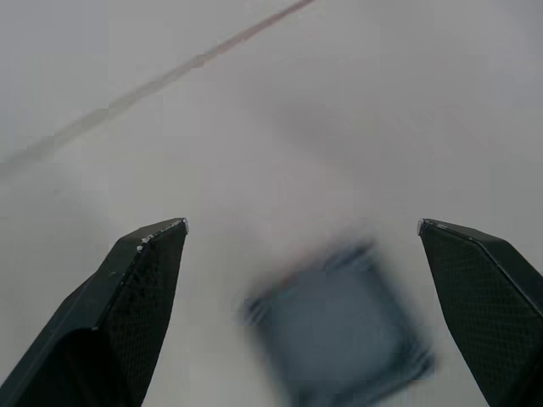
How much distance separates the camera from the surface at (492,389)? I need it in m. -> 0.067
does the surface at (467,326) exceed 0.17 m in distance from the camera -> No
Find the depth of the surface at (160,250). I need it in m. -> 0.078
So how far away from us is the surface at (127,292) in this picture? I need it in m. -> 0.062
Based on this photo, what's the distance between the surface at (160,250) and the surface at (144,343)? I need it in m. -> 0.020
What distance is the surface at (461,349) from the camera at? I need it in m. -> 0.078
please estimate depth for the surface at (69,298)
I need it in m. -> 0.061
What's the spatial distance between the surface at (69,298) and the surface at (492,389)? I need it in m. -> 0.085
